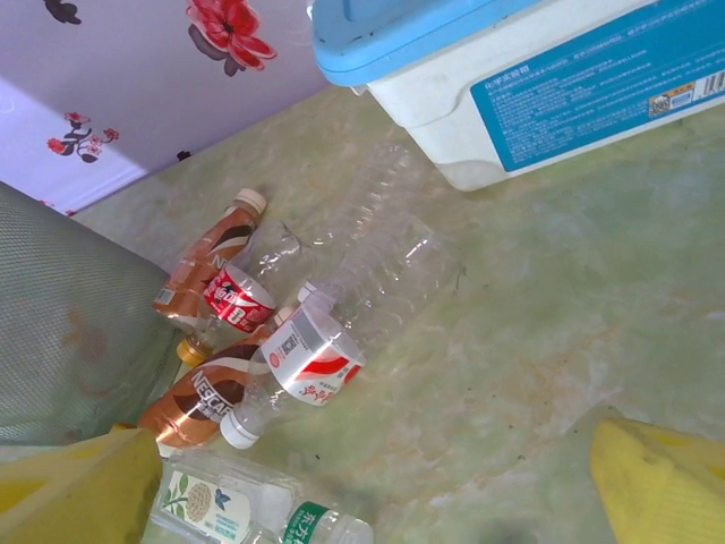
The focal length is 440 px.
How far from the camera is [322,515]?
293mm

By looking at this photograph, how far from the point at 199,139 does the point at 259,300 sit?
1.165 ft

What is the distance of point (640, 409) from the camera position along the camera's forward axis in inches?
10.11

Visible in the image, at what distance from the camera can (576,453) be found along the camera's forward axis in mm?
264

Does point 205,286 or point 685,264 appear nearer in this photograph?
point 685,264

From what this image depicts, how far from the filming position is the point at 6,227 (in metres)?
0.346

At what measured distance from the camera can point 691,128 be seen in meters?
0.306

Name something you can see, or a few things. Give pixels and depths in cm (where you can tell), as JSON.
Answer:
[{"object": "red-and-white labelled clear bottle", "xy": [300, 363]}, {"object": "brown bottle", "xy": [205, 401], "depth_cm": 36.1}, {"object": "bin wall", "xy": [68, 329], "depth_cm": 37.5}]

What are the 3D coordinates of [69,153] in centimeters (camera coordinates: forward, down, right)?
(65.6, -17.9, -44.5)

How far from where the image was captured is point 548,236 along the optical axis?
327 mm

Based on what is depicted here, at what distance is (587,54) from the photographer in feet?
0.823

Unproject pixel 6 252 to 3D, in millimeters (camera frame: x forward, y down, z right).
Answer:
(342, -16, -282)

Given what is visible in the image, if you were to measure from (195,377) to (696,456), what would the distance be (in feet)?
1.185

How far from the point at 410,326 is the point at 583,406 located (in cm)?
13.5

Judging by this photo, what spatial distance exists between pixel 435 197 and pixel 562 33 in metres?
0.176

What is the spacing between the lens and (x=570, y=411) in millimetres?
274

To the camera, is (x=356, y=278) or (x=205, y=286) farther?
(x=205, y=286)

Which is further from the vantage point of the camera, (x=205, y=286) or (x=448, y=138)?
(x=205, y=286)
